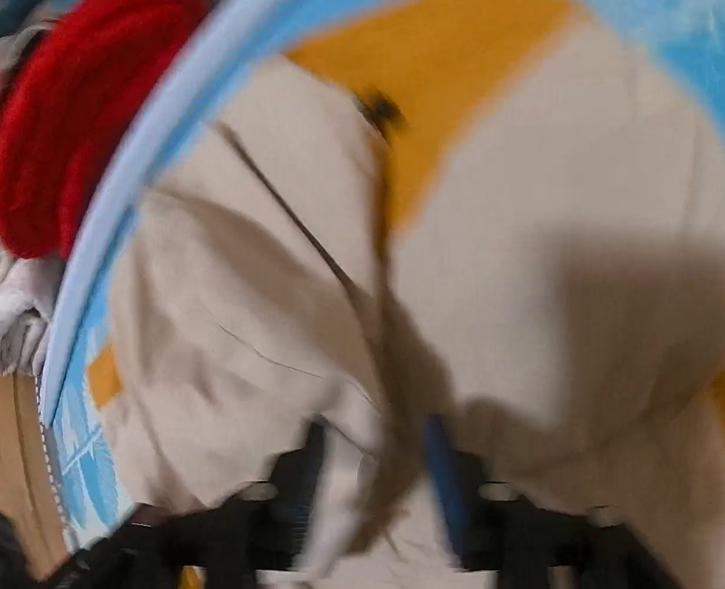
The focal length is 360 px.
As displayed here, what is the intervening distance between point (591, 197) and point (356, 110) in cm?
11.7

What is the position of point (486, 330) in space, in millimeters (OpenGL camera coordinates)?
(48, -14, -135)

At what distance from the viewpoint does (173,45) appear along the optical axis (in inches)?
15.21

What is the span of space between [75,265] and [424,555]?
66.5 centimetres

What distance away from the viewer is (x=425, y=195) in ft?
0.52

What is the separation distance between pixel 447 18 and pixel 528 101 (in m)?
0.08

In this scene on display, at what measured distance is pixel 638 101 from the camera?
10.8 centimetres

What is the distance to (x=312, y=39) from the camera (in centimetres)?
21.8

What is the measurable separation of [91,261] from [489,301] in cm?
58.5

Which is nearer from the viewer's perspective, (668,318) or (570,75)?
(668,318)

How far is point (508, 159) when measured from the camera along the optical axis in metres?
0.14

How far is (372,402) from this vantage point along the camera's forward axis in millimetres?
126

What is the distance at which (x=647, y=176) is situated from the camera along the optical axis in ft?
0.35

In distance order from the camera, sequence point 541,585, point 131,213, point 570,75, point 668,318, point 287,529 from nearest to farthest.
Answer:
point 541,585 < point 287,529 < point 668,318 < point 570,75 < point 131,213

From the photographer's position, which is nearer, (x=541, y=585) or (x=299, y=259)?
(x=541, y=585)

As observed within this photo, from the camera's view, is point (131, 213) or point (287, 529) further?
point (131, 213)

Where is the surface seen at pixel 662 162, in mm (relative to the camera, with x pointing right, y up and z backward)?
(119, 57, -103)

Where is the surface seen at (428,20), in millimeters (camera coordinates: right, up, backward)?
(37, 164, -170)

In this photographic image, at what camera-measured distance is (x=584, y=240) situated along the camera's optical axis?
0.12 metres

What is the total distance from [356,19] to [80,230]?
0.62 metres

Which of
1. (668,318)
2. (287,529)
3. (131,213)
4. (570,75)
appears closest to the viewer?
(287,529)

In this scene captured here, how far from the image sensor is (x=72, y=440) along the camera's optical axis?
1.747 ft

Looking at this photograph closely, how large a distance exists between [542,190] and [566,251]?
0.03m
